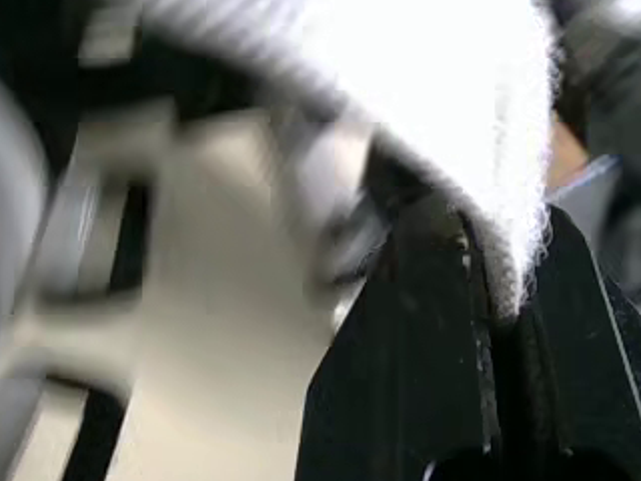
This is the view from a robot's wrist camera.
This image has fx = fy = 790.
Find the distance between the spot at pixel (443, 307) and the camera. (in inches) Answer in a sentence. Seen from the camera, the spot at pixel (443, 307) lies at a depth of 2.7 inches.
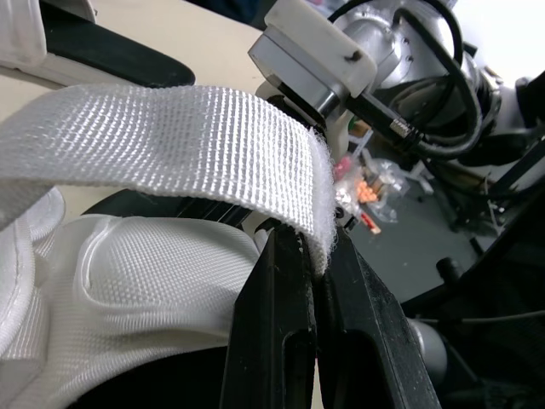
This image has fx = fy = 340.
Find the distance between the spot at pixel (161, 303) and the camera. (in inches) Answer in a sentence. Seen from the camera, the spot at pixel (161, 303) lies at a depth of 3.4 inches.
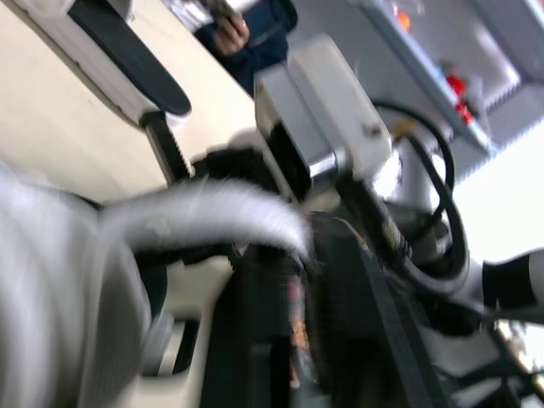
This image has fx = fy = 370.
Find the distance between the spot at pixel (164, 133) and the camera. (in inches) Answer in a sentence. Seen from the camera, the spot at pixel (164, 133) lies at a depth of 7.0 inches.
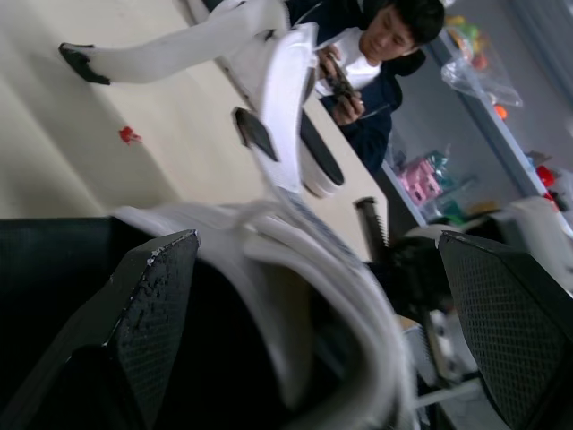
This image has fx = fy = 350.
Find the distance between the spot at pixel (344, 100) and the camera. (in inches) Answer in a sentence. Seen from the camera, the spot at pixel (344, 100) lies at a depth of 37.7 inches.
